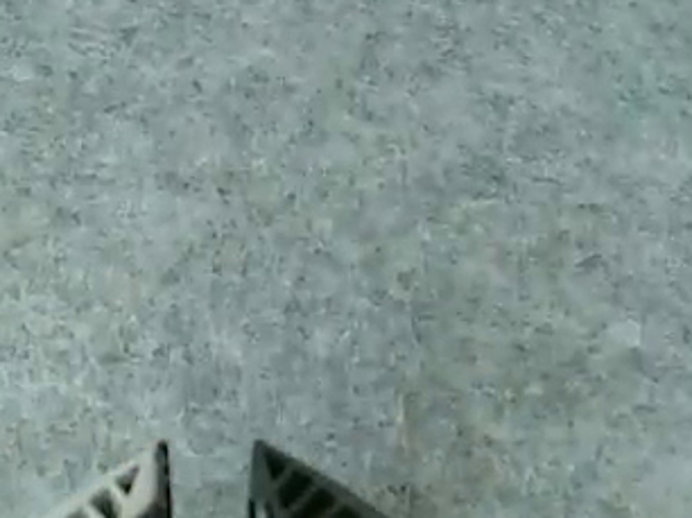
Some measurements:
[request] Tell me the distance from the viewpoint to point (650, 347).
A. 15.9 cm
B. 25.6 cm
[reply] B
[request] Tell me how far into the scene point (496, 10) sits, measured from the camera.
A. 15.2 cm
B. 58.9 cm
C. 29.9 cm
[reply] C
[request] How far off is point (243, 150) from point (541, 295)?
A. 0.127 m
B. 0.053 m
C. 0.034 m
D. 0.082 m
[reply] D
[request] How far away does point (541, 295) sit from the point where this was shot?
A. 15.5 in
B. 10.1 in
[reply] B
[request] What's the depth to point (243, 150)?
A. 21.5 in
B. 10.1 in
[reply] B
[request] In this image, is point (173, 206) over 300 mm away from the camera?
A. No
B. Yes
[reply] A
